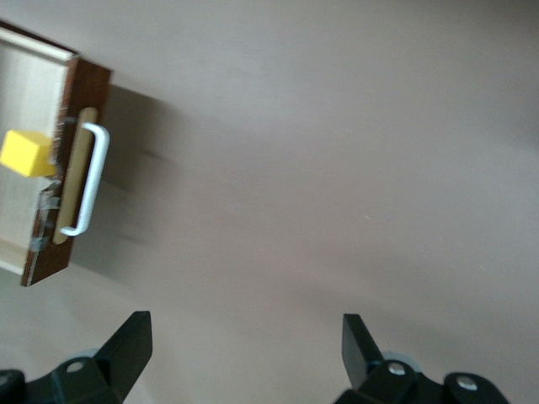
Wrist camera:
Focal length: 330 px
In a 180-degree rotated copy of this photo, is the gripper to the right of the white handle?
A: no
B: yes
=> A
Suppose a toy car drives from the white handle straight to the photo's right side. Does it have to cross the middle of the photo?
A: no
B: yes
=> B
